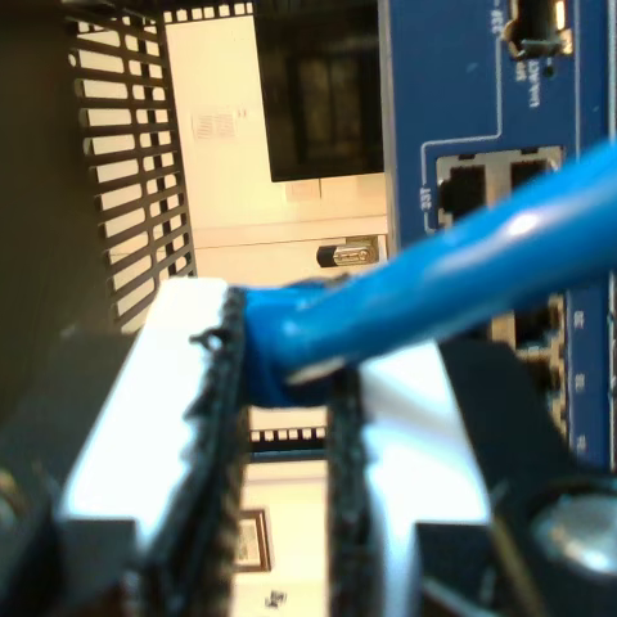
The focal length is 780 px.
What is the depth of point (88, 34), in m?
0.409
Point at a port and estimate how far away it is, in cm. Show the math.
Location: (536, 32)
Edges: (504, 30), (570, 30)
Span in the image = 570 - 504 = 66 px
Actual span: about 1.3 cm
Distance from the camera = focal length * actual span / span in the image = 780 * 1.3 / 66 = 15.4 cm
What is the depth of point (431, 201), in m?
0.172
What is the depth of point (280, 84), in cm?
270.0
